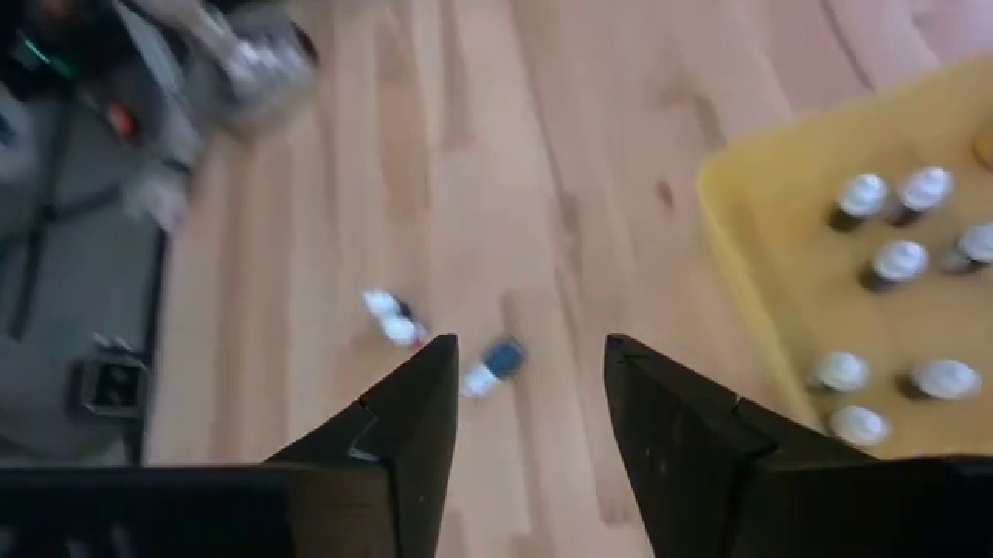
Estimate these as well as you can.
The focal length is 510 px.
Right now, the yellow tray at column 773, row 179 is 26.5cm from the gripper tips.
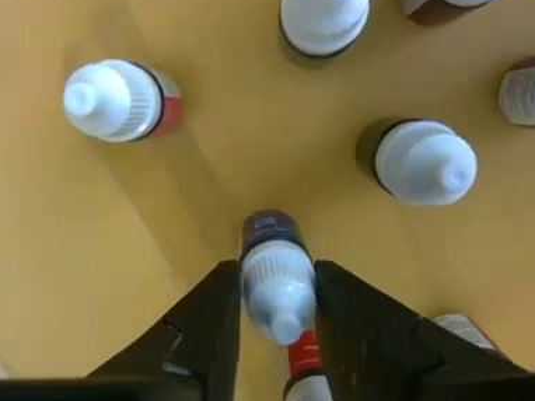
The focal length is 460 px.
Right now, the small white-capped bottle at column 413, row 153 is 4.2cm from the gripper tips.
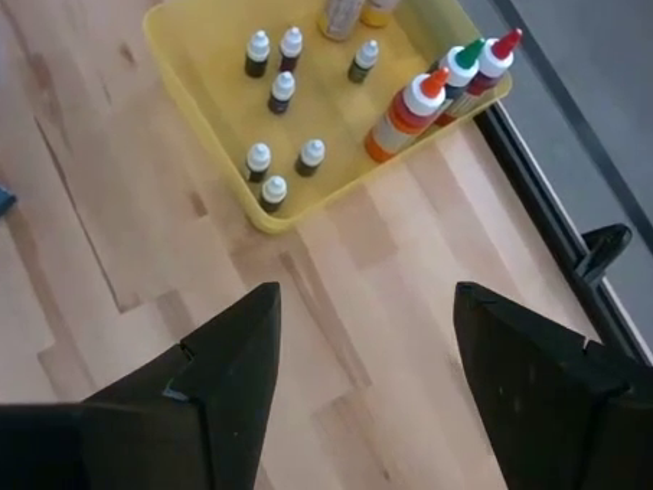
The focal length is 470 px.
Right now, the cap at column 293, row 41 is 32.9cm from the gripper tips.
